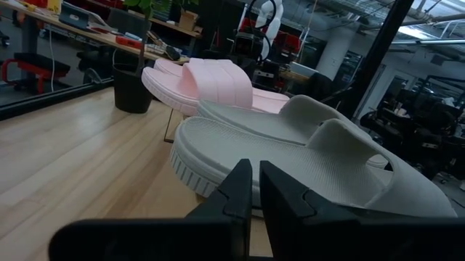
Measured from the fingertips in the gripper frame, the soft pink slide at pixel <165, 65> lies twelve centimetres to the left, three centimetres up and thirty centimetres forward.
